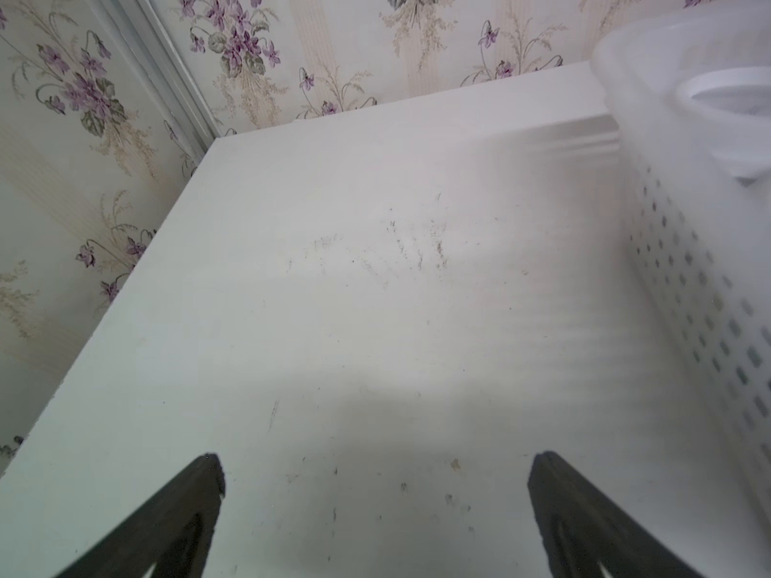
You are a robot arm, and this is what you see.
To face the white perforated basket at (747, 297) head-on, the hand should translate 3.5 inches to the right and 2.0 inches up.
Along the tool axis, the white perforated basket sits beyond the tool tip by 0.3 inches.
